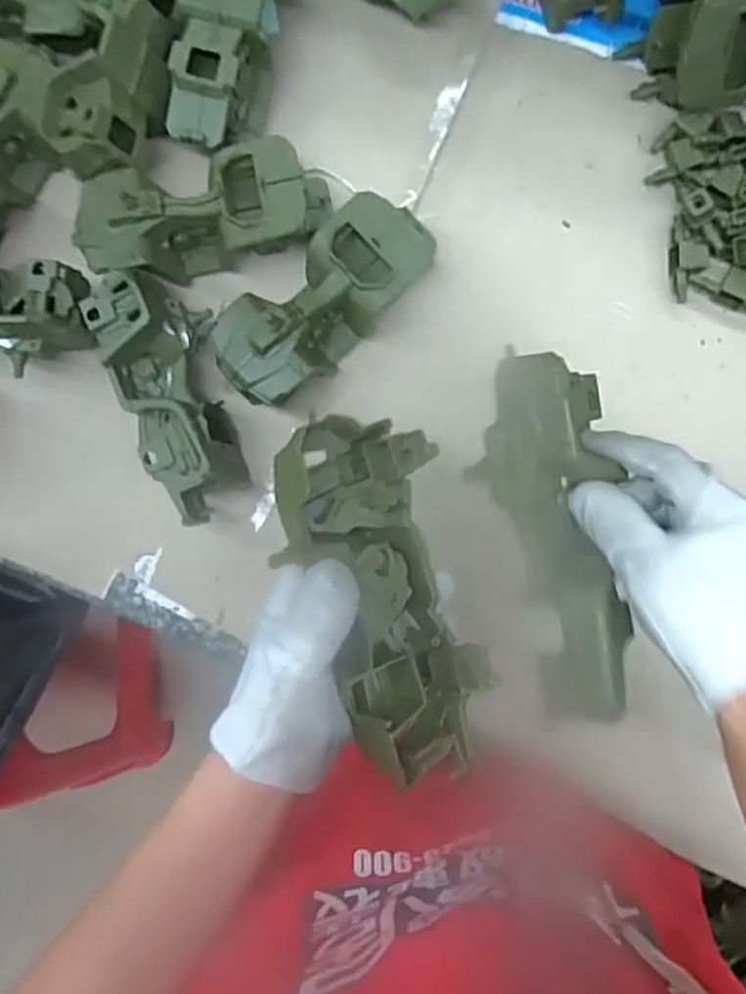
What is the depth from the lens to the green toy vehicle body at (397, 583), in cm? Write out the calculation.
Edge pixels: (331, 415), (419, 778)
Real size parallel to the image plane ≈ 18.9 cm
Size in pixels = √((419 − 331)² + (778 − 415)²) = 374 px
Focal length ≈ 710 px
Depth = focal length × real size / size in pixels = 710 × 18.9 / 374 = 35.9 cm
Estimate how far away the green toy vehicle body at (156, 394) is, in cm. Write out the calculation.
Edge pixels: (105, 273), (207, 520)
Real size parallel to the image plane ≈ 20.0 cm
Size in pixels = √((207 − 105)² + (520 − 273)²) = 267 px
Depth = focal length × real size / size in pixels = 710 × 20.0 / 267 = 53.2 cm
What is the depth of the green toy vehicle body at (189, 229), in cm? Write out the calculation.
Edge pixels: (74, 243), (326, 188)
Real size parallel to the image plane ≈ 20.0 cm
Size in pixels = √((326 − 74)² + (243 − 188)²) = 258 px
Depth = focal length × real size / size in pixels = 710 × 20.0 / 258 = 55.0 cm
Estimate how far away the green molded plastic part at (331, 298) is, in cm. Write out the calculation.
Edge pixels: (228, 381), (415, 216)
Real size parallel to the image plane ≈ 19.1 cm
Size in pixels = √((415 − 228)² + (381 − 216)²) = 249 px
Depth = focal length × real size / size in pixels = 710 × 19.1 / 249 = 54.5 cm
